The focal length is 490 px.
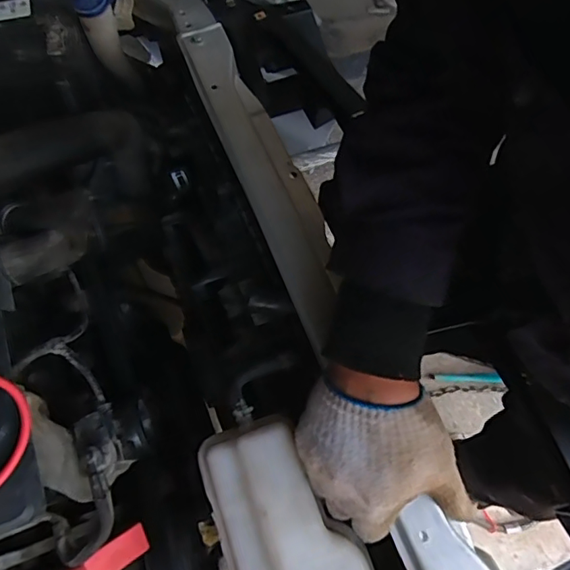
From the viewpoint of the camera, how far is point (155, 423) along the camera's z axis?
754 mm

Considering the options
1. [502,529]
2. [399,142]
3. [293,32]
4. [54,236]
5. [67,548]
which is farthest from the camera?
[502,529]

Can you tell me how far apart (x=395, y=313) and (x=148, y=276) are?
2.805ft

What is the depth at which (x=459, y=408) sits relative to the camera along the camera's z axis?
135.7 centimetres

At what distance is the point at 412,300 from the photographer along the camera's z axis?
0.396 m

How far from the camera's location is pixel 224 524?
45.0 centimetres

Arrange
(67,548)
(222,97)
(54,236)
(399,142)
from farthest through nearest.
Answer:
(222,97), (54,236), (67,548), (399,142)

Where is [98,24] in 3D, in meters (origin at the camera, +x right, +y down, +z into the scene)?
(-0.260, -0.364, 0.622)

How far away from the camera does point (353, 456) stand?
0.392 metres

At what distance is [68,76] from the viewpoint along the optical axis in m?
0.597

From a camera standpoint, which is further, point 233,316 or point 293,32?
point 293,32

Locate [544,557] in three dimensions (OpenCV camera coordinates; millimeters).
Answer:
(590, 618, 1267)

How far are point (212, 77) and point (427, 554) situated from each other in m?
0.521

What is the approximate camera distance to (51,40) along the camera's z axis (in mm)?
569

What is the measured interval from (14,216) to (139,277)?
630mm

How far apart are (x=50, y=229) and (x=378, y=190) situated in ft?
1.150

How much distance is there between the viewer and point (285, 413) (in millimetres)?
494

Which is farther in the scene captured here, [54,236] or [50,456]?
[54,236]

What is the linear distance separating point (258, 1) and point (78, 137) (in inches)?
13.69

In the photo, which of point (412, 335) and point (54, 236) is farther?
point (54, 236)

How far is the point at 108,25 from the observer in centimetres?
63.5

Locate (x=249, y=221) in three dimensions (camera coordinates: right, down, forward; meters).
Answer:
(-0.044, -0.078, 0.584)

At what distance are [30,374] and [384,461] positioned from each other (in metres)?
0.349
